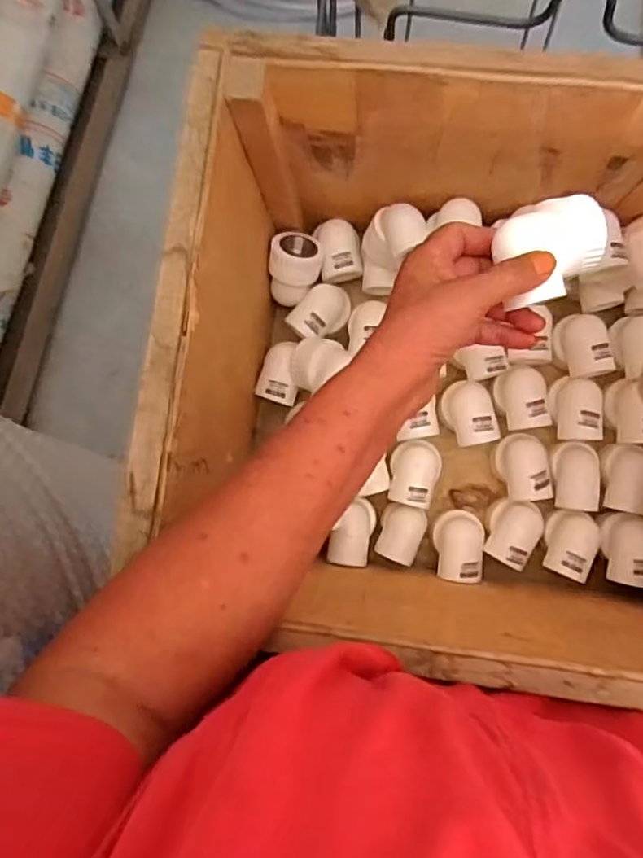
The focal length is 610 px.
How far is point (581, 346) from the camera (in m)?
0.493
